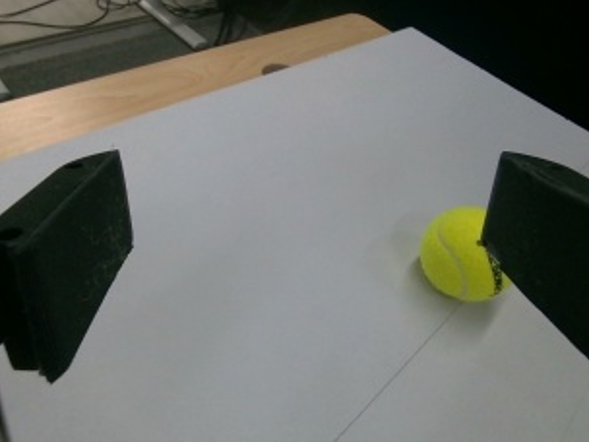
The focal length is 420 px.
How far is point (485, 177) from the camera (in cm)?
41.8
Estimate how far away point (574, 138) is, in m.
0.50
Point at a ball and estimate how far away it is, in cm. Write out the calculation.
Pixel: (460, 254)
Endpoints: (443, 211), (474, 301)
Size in the image = √((474 − 443)² + (301 − 211)²) = 95 px
Real size ≈ 6.4 cm
Depth = focal length × real size / size in the image = 420 × 6.4 / 95 = 28.3 cm
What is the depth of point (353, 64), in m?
0.52
